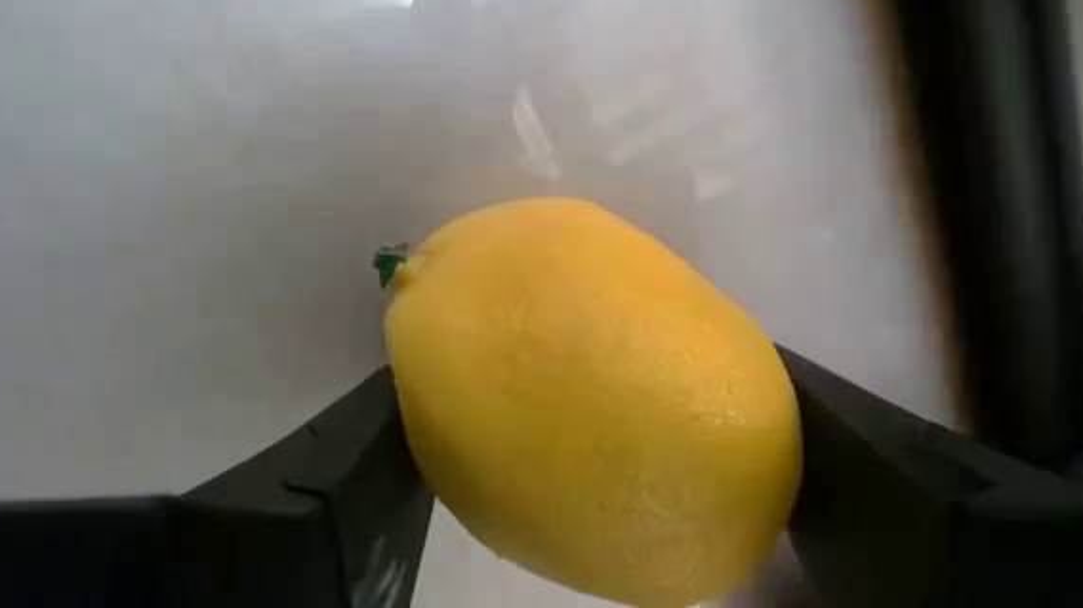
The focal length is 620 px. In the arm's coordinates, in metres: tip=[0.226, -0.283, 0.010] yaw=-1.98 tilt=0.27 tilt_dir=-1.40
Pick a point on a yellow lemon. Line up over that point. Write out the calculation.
Yellow lemon: pixel (588, 397)
Where the gripper would land: (595, 374)
Offset right in the picture ≈ -0.012 m
Offset up in the picture ≈ 0.010 m (as if seen from straight overhead; perspective puts the point's pixel below the landing spot)
Picture right, in the arm's axes = (cos(yaw), sin(yaw)) = (cos(-1.98), sin(-1.98)) = (-0.398, -0.917)
Picture up, in the arm's axes = (-sin(yaw), cos(yaw)) = (0.917, -0.398)
Move = offset right × picture right + offset up × picture up = -0.012 × (-0.398, -0.917) + 0.010 × (0.917, -0.398) = (0.014, 0.007) m
New position = tip + move = (0.226, -0.283) + (0.014, 0.007) = (0.240, -0.276) m
Distance to move = √(0.014² + 0.007²) = 0.016 m
Lined up before the move (within 0.02 m)? 0.016 < 0.02, so yes
